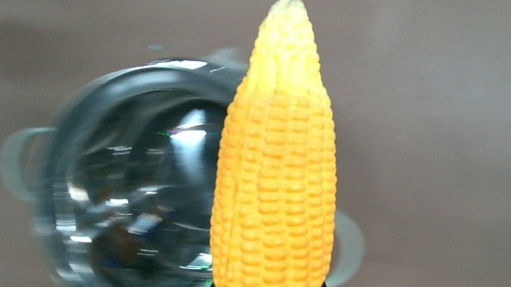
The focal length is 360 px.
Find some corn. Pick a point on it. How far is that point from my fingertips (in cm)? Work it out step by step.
Where the fingertips would meet: pixel (271, 282), depth: about 16.4 cm
Corn: pixel (272, 214), depth: about 12.0 cm
Ahead = object depth - fingertip depth = 12.0 - 16.4 = -4.4 cm
Right of the fingertips: about 0.3 cm
Down from the fingertips: about -3.9 cm
Straight-line distance = sqrt(ahead^2 + right^2 + down^2) = sqrt((-4.4)^2 + 0.3^2 + (-3.9)^2) = 5.9 cm
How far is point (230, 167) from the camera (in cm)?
12.3
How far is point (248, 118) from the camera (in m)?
0.121
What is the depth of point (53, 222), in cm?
29.9
